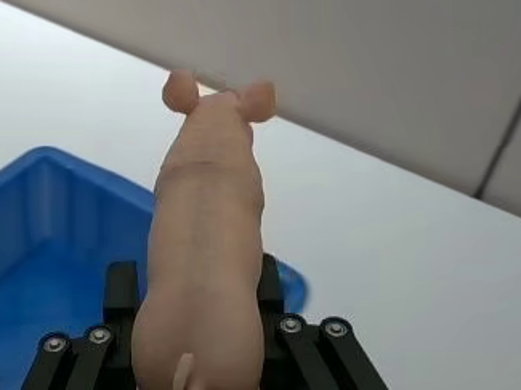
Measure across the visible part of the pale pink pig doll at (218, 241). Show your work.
True size ≈ 2.8 cm
Edges: (150, 238), (262, 244)
Size in pixels = √((262 - 150)² + (244 - 238)²) = 112 px
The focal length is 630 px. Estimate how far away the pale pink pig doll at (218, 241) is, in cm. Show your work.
Depth = focal length × true size / size in pixels = 630 × 2.8 / 112 = 15.8 cm
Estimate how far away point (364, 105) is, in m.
0.517
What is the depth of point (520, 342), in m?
0.380
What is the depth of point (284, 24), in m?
0.524
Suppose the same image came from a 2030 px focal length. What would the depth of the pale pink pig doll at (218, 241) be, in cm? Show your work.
Depth = focal length × true size / size in pixels = 2030 × 2.8 / 112 = 50.8 cm
